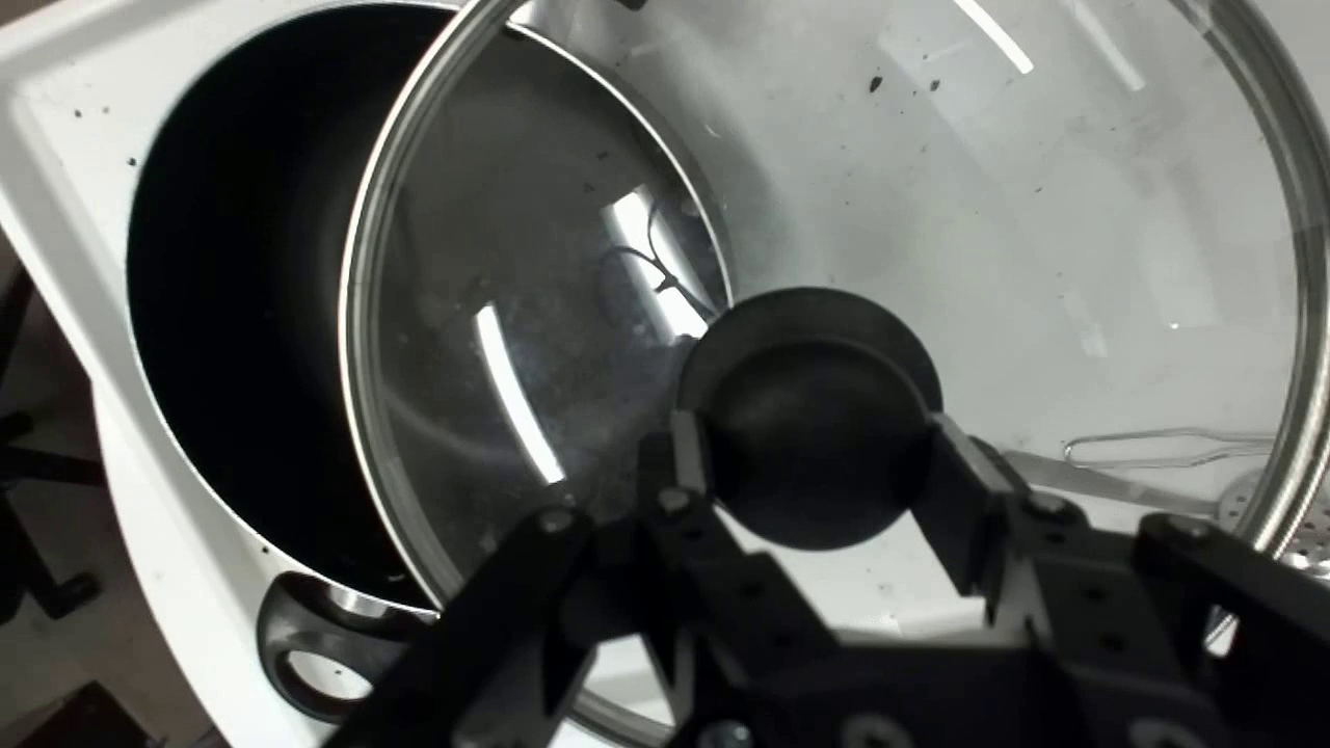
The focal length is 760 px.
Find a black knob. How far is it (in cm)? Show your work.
Position in the image: (816, 415)
Endpoints: (683, 377), (921, 453)
Apparent span = sqrt((921 - 683)^2 + (453 - 377)^2) = 250 px
Actual span ≈ 5.4 cm
Distance = focal length * actual span / apparent span = 760 * 5.4 / 250 = 16.4 cm
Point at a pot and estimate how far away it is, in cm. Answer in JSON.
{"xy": [250, 313], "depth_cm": 37.7}
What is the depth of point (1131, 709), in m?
0.076
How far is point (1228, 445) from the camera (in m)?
0.377
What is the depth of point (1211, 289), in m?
0.352
